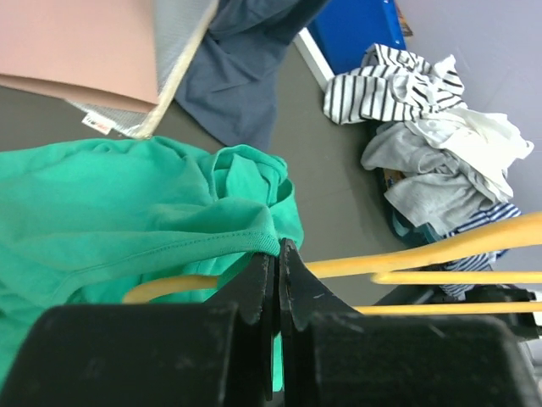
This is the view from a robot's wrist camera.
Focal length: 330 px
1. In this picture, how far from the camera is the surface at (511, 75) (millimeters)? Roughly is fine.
I'd estimate 667 mm.
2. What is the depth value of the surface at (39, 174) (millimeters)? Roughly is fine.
Roughly 268 mm.
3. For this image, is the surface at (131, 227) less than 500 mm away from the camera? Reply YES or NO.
YES
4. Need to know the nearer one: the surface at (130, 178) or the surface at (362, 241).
Pretty sure it's the surface at (130, 178).
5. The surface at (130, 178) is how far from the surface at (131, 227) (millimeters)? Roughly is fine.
About 55 mm apart.
